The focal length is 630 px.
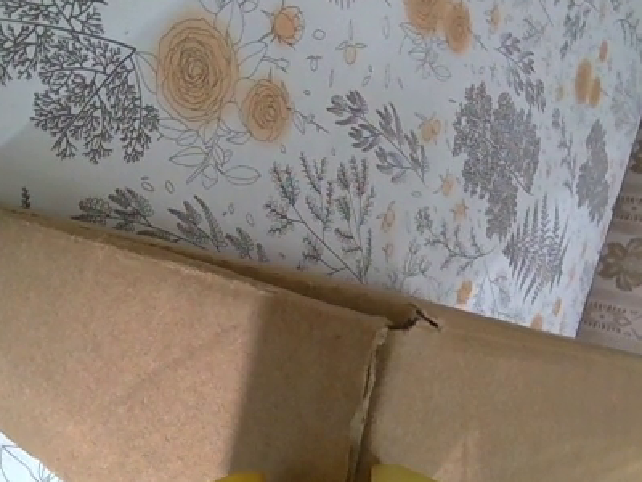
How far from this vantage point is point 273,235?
298 millimetres

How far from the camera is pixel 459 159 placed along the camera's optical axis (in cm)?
42.7

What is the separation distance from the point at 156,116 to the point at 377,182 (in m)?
0.15

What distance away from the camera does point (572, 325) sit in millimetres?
699

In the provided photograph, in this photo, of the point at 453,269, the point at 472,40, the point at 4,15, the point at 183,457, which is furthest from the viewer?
the point at 453,269

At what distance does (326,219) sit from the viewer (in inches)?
12.84

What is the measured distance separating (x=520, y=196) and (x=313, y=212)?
0.26m

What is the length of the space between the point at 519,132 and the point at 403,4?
189mm

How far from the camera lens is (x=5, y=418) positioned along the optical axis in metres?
0.15

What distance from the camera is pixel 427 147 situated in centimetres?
39.3

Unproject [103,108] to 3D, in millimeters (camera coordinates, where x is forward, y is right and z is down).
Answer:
(219, -76, -46)

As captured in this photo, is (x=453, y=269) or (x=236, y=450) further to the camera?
(x=453, y=269)

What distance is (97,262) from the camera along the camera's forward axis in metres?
0.13

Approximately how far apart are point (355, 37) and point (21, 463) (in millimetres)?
243

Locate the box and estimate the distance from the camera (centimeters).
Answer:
(140, 368), 11.9 centimeters

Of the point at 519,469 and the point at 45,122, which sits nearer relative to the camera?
the point at 519,469

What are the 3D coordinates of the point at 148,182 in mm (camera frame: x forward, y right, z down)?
(238, -66, -22)

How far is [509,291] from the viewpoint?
0.54m
